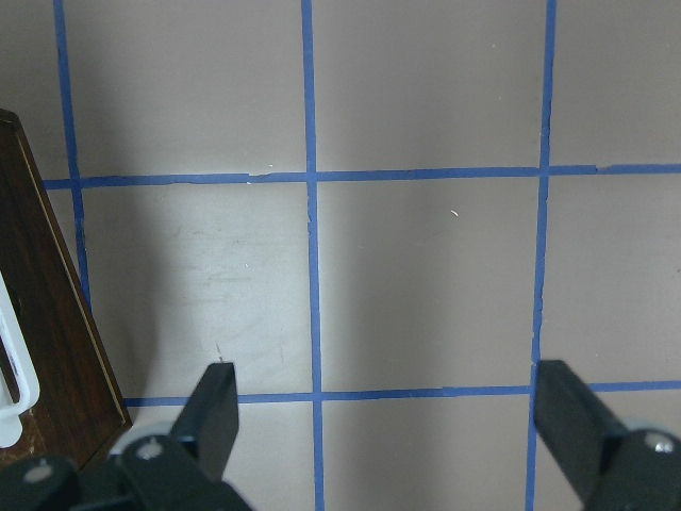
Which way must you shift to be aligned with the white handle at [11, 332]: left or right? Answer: It's left for the white handle at [11, 332].
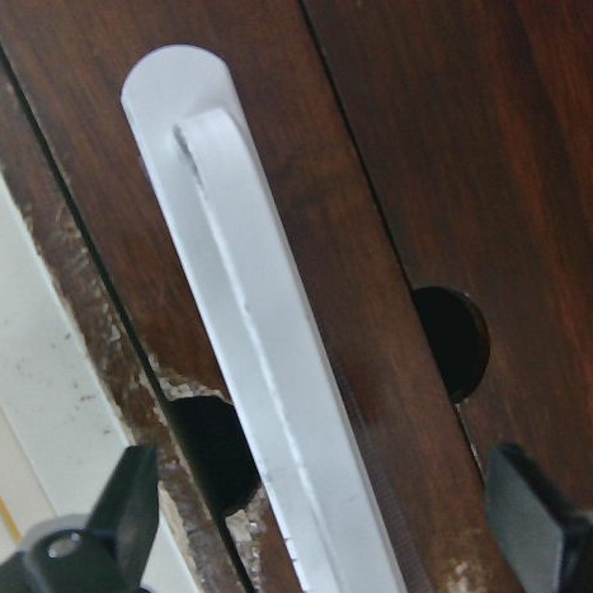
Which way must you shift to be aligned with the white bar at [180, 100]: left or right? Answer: It's left for the white bar at [180, 100].
